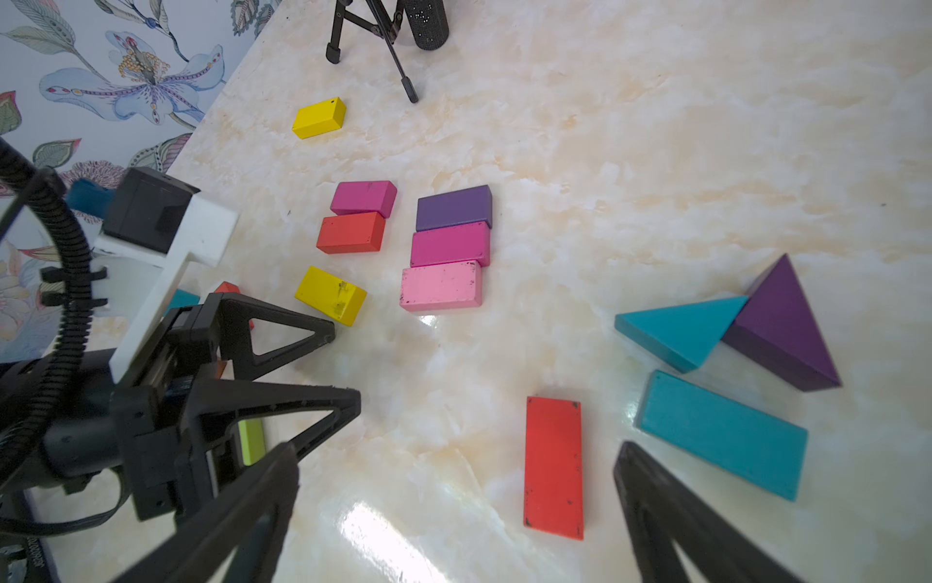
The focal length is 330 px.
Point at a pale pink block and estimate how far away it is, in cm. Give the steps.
Pixel: (444, 286)
Edge pixels: (401, 289), (481, 283)
Size in pixels = √((481 - 401)² + (289 - 283)²) = 80 px
True size ≈ 6.2 cm
Distance from the camera = focal length × true size / size in pixels = 330 × 6.2 / 80 = 25.6 cm
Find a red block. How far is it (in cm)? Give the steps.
Pixel: (555, 418)
Edge pixels: (525, 468), (581, 468)
Size in pixels = 581 - 525 = 56 px
True size ≈ 2.9 cm
Distance from the camera = focal length × true size / size in pixels = 330 × 2.9 / 56 = 17.1 cm
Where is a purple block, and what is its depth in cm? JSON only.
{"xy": [774, 333], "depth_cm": 14.8}
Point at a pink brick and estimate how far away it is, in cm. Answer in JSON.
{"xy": [360, 197], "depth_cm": 30.0}
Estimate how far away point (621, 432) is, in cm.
18.1
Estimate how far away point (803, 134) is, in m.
0.199
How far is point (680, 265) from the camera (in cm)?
19.8
